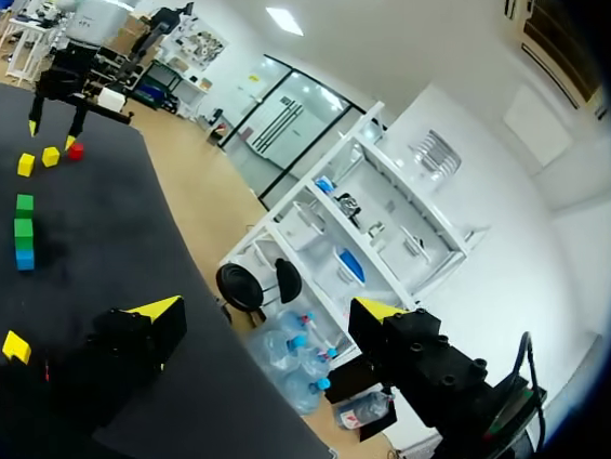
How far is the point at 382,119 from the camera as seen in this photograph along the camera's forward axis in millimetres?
3126

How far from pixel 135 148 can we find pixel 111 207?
0.318 meters

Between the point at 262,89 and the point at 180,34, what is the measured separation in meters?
2.048

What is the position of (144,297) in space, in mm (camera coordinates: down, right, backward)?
(119, -264, -301)

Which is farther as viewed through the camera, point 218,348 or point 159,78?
point 159,78

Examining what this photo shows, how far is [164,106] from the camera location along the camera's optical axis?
10.363 ft

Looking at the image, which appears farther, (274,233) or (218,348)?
(274,233)

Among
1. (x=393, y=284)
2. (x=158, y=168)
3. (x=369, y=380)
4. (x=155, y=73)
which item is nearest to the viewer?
(x=393, y=284)

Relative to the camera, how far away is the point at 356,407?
1.356 m

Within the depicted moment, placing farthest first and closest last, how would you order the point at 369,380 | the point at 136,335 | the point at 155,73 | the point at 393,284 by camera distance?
1. the point at 155,73
2. the point at 369,380
3. the point at 393,284
4. the point at 136,335

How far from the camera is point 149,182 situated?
513mm

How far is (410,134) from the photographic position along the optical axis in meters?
1.759

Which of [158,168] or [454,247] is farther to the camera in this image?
[158,168]

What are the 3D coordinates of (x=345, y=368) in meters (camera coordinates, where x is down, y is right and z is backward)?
(1.022, 0.327, -1.449)

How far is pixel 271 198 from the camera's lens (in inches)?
149.41

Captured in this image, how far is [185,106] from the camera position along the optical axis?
11.859 feet

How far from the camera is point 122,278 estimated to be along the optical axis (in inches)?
11.18

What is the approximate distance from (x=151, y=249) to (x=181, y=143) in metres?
3.175

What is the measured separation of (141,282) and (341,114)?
12.199ft

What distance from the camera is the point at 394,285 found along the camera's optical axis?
4.234 ft

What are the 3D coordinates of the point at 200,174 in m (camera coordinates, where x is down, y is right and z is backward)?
(-0.709, -1.348, -2.681)

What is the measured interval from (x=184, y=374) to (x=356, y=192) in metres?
1.849

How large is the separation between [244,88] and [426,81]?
367.5 cm
